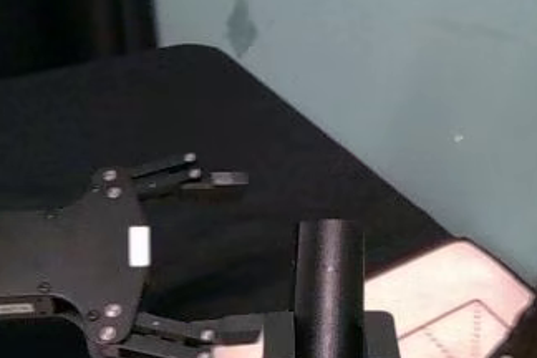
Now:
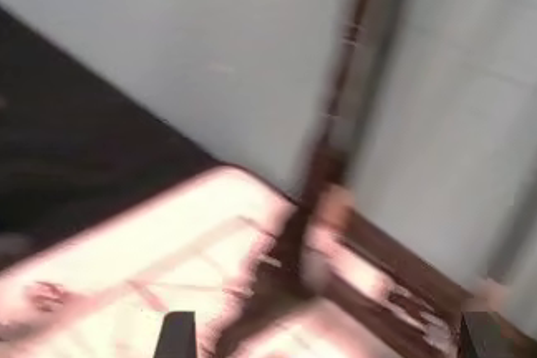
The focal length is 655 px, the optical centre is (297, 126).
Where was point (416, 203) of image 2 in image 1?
out of view
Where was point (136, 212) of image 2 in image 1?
[365, 284]
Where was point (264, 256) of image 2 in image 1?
[497, 348]
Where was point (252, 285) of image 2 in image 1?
out of view
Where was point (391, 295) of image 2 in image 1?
out of view
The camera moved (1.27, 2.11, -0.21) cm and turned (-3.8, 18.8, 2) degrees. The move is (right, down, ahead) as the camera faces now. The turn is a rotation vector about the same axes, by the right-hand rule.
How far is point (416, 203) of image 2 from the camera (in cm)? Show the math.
Same point in image 1: out of view, so can't triangulate
Estimated depth ~ 44.4 cm
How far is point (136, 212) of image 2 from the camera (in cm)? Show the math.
Same point in image 1: (365, 284)
Lens distortion: small
With the camera's turn undone = (365, 284) rotated by (3.8, -18.8, -2) degrees = (153, 242)
Parallax in y = 242 - 212 = 30 px
Pixels from centre = 242 - 126 = 116 px
Depth = (focal length * move down - pixels from centre * move ahead) / parallax = (655 * 2.11 - 116 * (-0.21)) / 30 = (1382.05 - (-24.36)) / 30 = 1406.41 / 30 = 46.9 cm
